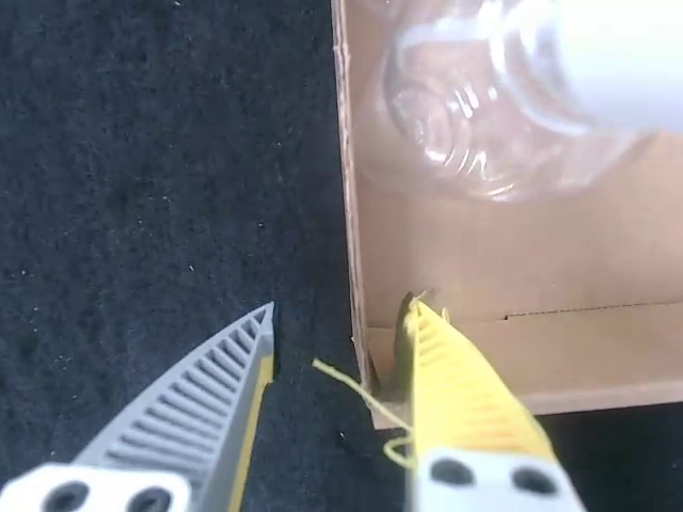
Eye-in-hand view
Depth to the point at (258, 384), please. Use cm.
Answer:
approx. 10.7 cm
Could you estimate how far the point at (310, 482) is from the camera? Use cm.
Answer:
approx. 16.1 cm
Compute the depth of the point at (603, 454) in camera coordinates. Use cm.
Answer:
approx. 16.3 cm
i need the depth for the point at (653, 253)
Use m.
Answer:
approx. 0.159 m
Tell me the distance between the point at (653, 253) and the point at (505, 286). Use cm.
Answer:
approx. 5.0 cm
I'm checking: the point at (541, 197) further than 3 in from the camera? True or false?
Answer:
true
